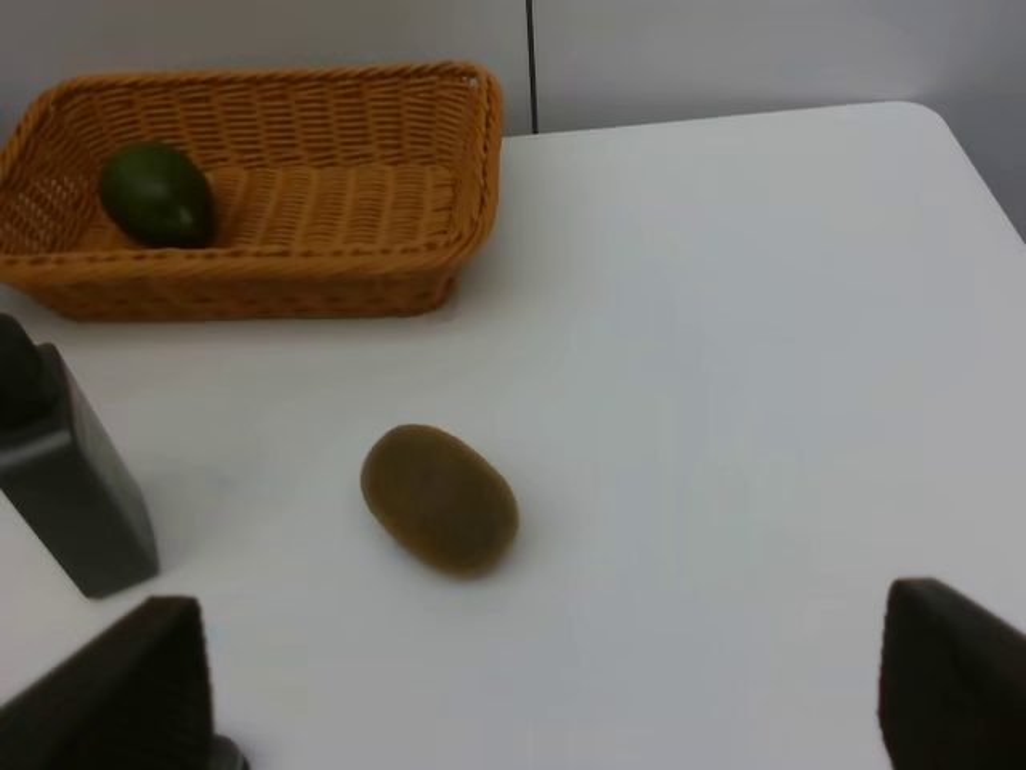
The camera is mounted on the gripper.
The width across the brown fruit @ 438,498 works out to 54 mm.
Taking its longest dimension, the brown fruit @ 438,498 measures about 81 mm.
